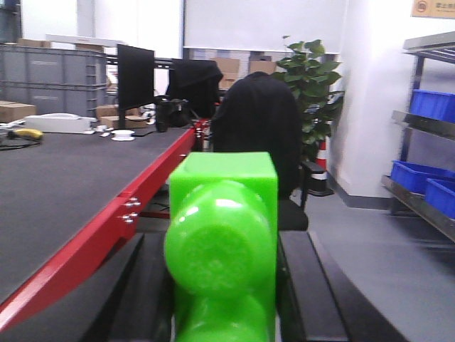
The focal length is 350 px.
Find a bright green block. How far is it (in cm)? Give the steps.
Location: (220, 247)
Endpoints: (165, 247), (276, 247)
Span in pixels = 276 - 165 = 111 px
True span ≈ 2.8 cm
Depth = focal length * true span / span in pixels = 350 * 2.8 / 111 = 8.8 cm
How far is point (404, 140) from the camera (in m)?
2.836
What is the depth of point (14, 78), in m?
2.255
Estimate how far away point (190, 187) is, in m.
0.097
